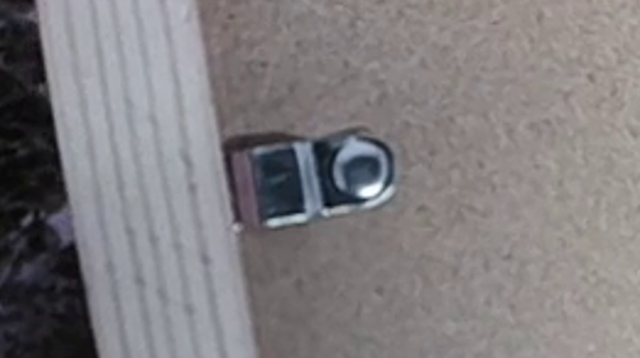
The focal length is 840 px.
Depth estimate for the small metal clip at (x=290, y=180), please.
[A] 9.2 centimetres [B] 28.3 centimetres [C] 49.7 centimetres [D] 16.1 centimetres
A
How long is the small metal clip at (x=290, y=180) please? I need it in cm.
1.9 centimetres
